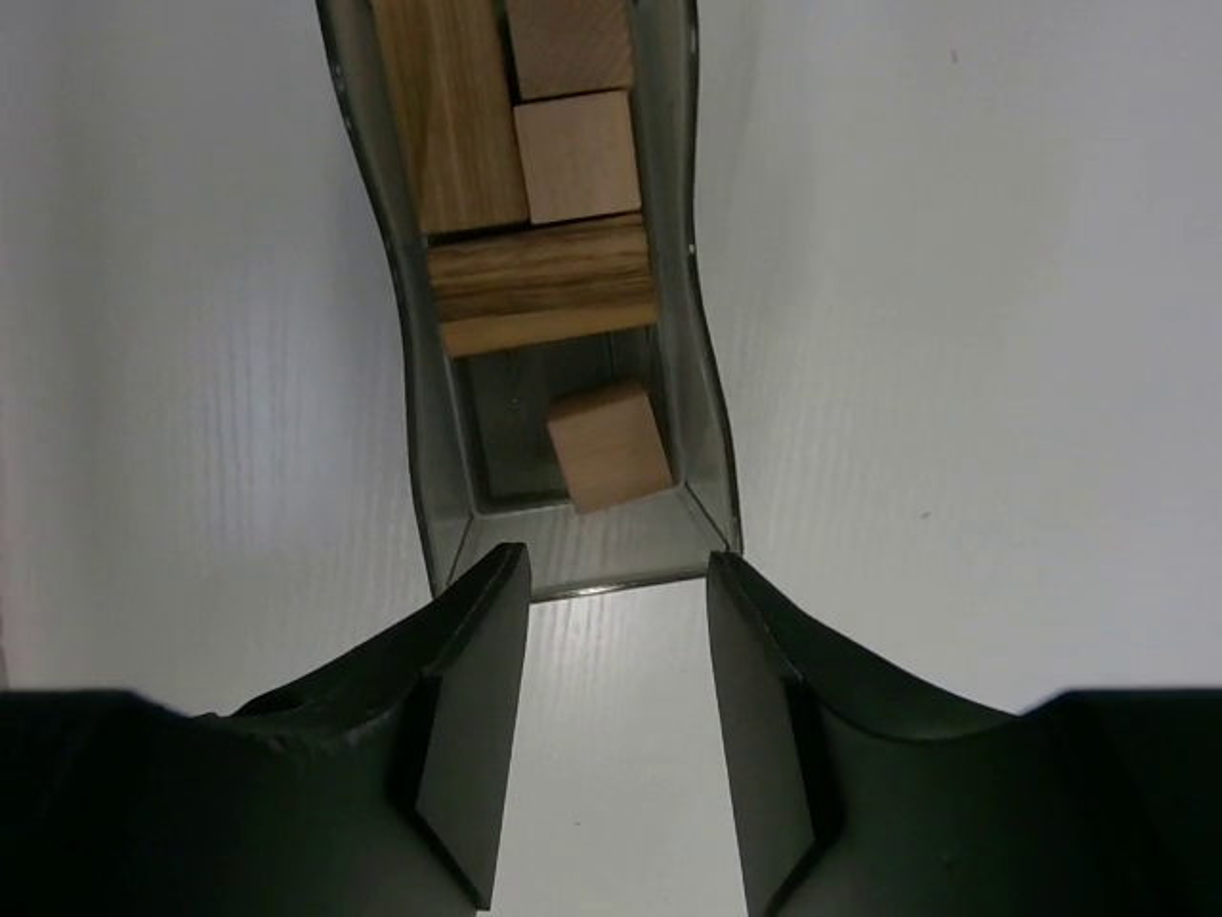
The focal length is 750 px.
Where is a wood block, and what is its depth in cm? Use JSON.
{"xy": [443, 58], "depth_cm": 18.1}
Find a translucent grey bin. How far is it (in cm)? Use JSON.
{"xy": [485, 472], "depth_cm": 24.3}
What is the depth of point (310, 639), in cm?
25.1
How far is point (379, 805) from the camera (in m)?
0.07
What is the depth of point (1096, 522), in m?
0.27
